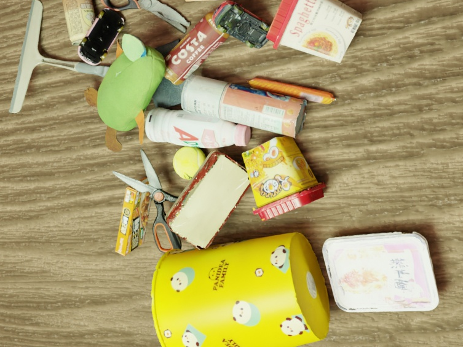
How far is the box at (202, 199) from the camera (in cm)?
102.6
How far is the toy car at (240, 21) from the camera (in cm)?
95.6
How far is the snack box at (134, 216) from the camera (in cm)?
116.8
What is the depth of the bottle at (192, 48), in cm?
101.8
